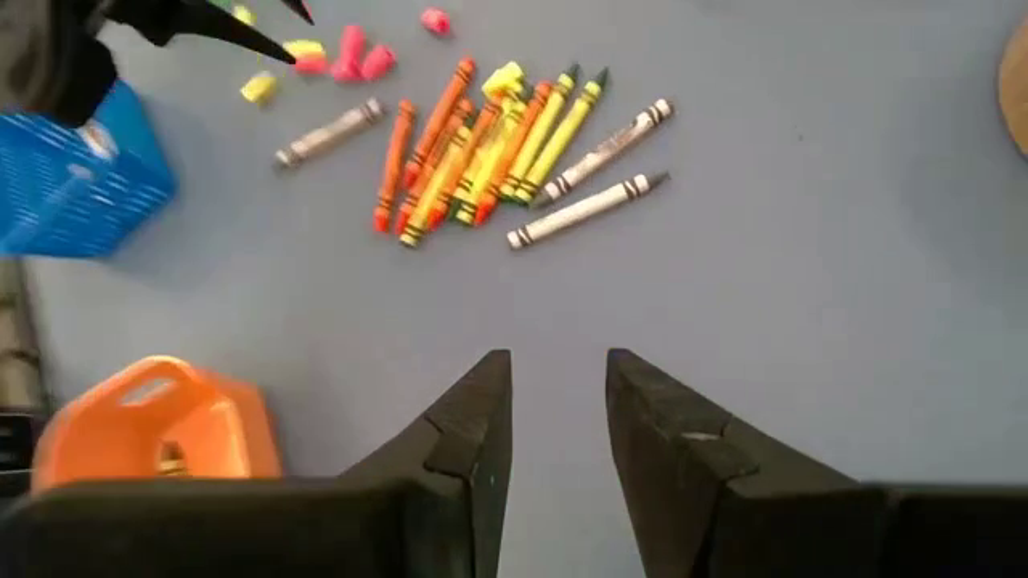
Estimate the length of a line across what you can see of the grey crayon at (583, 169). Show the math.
Real size ~ 9.0 cm
Opposite edges: (532, 208), (670, 103)
Size in the image = sqrt((670 - 532)**2 + (208 - 103)**2) = 173 px
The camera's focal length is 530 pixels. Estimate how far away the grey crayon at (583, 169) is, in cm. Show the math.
Depth = focal length * real size / size in the image = 530 * 9.0 / 173 = 27.6 cm
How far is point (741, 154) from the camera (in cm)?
25.9
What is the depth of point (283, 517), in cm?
3.6
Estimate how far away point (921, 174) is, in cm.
23.1
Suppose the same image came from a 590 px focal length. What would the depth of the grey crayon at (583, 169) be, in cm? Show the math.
Depth = focal length * real size / size in the image = 590 * 9.0 / 173 = 30.7 cm
